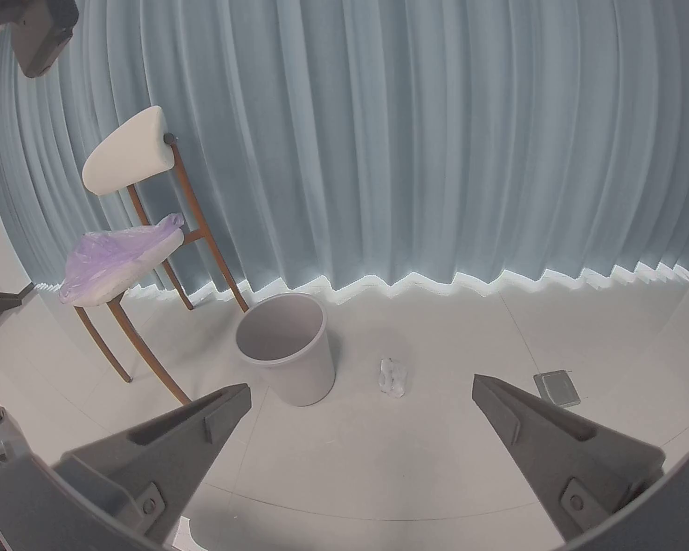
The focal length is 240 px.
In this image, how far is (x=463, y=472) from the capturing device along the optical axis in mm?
403

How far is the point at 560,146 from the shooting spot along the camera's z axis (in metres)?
0.560

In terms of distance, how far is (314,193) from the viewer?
0.798m

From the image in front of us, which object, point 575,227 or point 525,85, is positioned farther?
point 575,227

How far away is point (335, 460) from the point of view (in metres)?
0.466

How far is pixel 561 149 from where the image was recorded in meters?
0.565

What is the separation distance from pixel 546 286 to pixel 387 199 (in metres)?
0.779

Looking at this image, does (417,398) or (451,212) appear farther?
(451,212)

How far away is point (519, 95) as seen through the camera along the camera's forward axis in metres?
0.515

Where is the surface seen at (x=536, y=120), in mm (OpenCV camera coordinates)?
(608, -498, 543)

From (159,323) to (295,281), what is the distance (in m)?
0.615

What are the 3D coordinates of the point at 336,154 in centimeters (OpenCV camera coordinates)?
(-3.0, -39.2, 73.1)

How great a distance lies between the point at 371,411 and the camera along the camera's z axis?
1.837ft

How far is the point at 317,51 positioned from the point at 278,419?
1010mm

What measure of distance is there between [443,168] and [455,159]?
49 mm

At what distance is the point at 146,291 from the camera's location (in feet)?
3.609

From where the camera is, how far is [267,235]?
0.917 meters

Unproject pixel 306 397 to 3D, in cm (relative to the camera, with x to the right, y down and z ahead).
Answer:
(-9.9, 30.9, 57.4)

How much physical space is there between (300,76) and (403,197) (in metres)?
0.499

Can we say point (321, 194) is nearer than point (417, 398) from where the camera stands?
No

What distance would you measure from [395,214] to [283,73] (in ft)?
1.935
